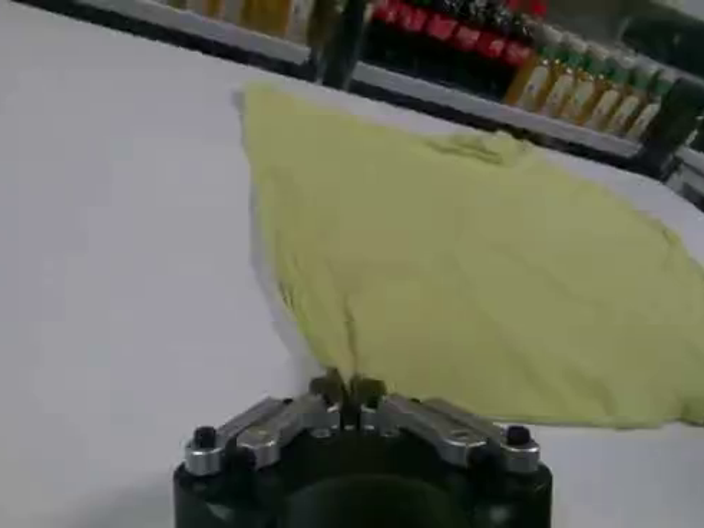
Operator: Distance of the point at (135, 270) from the lens in millimeters? Return JSON.
Robot: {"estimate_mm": 244}
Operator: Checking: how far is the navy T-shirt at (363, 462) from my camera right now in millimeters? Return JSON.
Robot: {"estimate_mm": null}
Operator: Taking depth into account, what's the distance between the point at (296, 101) and the point at (390, 164) in millimeters? Return JSON.
Robot: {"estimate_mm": 138}
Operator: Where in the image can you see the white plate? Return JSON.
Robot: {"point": null}
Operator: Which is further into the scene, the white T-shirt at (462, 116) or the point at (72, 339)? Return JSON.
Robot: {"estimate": null}
Operator: T-shirt visible? Return JSON.
Robot: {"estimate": true}
